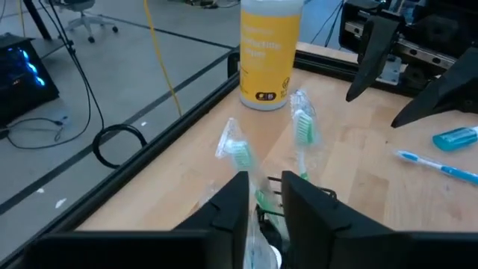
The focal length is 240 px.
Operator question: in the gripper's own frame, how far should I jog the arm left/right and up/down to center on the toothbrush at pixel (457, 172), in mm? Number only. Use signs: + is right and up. (330, -127)
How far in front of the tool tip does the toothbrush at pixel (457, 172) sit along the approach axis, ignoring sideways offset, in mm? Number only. 239
